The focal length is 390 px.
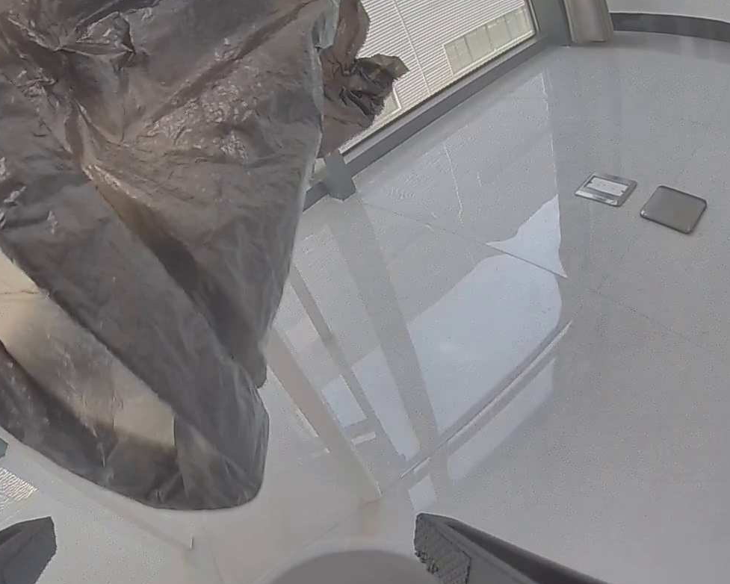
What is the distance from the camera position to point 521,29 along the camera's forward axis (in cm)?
174.9

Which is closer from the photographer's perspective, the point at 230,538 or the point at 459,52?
the point at 230,538

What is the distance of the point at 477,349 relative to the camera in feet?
2.263

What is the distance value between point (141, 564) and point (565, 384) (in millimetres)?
778

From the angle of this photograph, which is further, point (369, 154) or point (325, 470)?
point (369, 154)

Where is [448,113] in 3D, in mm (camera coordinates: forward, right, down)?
(1523, 357, -693)

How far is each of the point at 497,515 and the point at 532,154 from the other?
96.6 cm

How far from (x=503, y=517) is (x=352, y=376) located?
359 millimetres

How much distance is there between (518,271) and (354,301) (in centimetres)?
35.0

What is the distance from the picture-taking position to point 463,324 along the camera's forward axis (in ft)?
2.440

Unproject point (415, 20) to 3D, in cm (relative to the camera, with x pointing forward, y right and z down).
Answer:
(140.7, 25.9, -104.8)

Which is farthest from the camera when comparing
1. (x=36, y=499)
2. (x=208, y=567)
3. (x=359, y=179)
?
(x=359, y=179)

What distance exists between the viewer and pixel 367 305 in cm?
86.4

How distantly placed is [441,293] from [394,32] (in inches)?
44.04

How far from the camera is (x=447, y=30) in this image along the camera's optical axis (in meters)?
1.509

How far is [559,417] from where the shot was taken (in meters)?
0.555

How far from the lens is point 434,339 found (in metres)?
0.738

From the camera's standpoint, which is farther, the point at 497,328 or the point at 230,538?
the point at 497,328

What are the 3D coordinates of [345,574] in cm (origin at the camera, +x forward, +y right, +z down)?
(30.0, -0.1, 25.1)

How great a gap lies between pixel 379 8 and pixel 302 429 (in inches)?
57.10

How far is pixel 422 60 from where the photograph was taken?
1486 millimetres

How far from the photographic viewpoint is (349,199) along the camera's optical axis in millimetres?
1261

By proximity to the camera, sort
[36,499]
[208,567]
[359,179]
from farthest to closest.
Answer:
[359,179]
[36,499]
[208,567]
